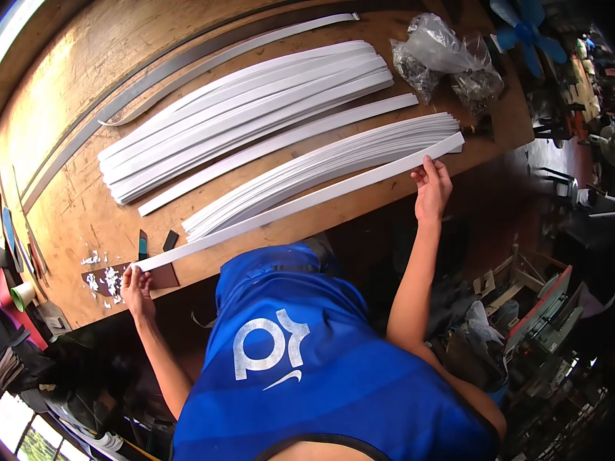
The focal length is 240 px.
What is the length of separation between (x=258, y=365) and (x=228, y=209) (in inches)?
14.37

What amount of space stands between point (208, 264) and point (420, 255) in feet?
1.623

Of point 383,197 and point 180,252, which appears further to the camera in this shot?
point 383,197

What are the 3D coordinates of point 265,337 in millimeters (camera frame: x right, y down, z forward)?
(-54, 140, 284)

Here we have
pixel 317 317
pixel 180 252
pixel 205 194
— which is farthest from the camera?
pixel 205 194

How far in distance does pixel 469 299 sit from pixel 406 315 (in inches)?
55.87

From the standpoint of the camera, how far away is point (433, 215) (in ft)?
1.251

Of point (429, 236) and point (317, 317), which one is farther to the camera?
point (429, 236)

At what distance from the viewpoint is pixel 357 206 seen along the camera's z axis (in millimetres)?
570

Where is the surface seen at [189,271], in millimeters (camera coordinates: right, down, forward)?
(-311, 109, 566)

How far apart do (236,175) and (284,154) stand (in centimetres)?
12.2

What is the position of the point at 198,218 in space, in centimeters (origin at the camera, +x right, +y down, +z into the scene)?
(-26.1, -2.8, 52.7)

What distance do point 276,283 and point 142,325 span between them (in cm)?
31.7

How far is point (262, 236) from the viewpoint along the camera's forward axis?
0.570 m

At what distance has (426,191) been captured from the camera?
390mm

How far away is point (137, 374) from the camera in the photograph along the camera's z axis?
134.9 centimetres

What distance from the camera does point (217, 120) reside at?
1.491ft

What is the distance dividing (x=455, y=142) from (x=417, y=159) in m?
0.095

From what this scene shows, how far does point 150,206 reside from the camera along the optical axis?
509 millimetres

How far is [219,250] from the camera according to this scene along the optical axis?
56.6 centimetres

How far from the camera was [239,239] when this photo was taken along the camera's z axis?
566 millimetres

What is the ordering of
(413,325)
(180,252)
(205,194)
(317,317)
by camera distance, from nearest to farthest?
(317,317) < (413,325) < (180,252) < (205,194)
